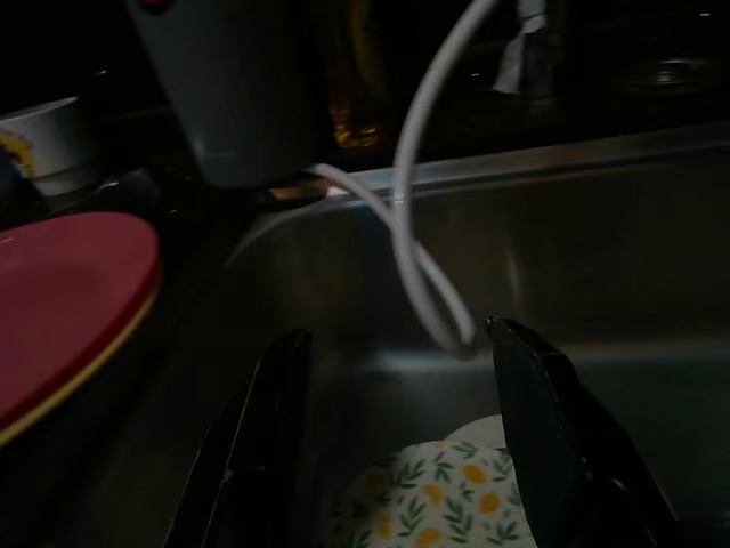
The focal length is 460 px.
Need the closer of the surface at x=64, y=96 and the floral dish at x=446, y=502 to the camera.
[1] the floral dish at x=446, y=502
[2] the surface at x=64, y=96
[1]
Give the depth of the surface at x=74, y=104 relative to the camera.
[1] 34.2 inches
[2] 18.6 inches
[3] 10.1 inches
[2]
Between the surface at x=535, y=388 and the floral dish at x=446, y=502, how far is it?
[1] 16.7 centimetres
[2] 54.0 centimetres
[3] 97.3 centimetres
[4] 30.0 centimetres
[4]
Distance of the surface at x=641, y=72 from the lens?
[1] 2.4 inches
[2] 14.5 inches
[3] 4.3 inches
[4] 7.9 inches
[2]
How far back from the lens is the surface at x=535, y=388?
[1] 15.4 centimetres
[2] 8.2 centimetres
[2]
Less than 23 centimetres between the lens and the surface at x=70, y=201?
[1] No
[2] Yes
[1]
